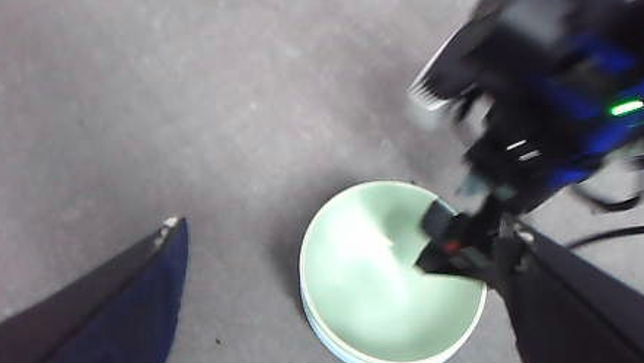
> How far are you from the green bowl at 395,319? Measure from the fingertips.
Looks like 42.6 cm.
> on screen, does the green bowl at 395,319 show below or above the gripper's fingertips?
The green bowl at 395,319 appears below the gripper's fingertips in the photo.
